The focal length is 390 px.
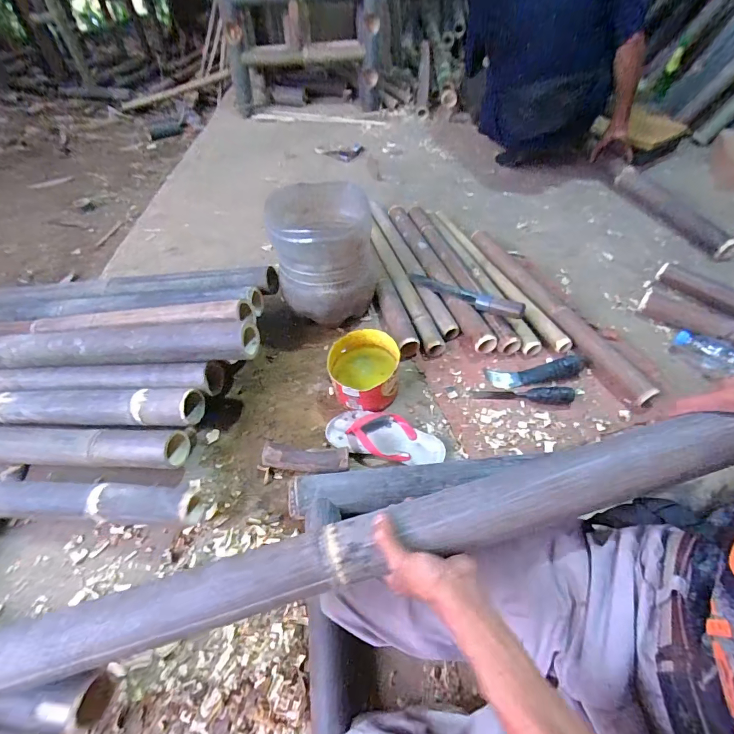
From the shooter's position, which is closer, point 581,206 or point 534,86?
point 534,86

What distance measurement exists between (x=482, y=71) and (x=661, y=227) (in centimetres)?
83.1

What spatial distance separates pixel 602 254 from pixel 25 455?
1.37m

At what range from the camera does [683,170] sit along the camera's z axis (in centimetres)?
120.2

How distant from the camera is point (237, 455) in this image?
78.1 centimetres

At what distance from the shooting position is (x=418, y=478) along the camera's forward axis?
667 millimetres

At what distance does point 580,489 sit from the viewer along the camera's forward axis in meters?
0.40

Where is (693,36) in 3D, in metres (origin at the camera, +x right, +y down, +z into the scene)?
(1.039, -1.049, 1.260)

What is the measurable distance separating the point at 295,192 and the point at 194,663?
0.89 metres

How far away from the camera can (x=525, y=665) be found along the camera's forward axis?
310 mm

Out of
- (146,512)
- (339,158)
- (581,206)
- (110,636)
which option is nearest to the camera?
(110,636)

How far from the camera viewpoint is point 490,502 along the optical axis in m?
0.40

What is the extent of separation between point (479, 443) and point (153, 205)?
4.531 ft

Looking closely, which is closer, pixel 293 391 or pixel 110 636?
pixel 110 636

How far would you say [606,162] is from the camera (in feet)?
4.03

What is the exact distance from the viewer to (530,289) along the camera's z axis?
0.98 meters

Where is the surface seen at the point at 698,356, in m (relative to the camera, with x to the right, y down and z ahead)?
(0.701, -0.021, 0.835)

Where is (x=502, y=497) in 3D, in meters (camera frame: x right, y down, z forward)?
(0.139, 0.134, 0.404)

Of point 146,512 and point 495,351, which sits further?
point 495,351

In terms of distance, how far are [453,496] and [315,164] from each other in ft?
4.83

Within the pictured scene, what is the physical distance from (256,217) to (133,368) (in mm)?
778

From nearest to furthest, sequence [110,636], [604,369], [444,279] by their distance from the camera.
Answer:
[110,636] < [604,369] < [444,279]

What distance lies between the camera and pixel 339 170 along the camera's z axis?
151.8cm
